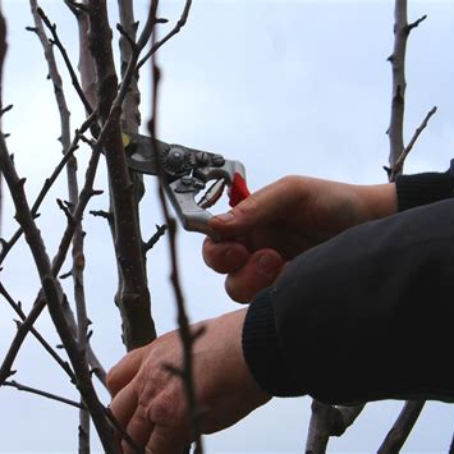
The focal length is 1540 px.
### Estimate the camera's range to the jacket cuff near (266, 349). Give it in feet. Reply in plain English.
The depth is 4ft.

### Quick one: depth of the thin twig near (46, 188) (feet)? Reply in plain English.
Its depth is about 5ft.

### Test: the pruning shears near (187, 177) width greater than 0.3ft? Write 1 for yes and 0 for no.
0

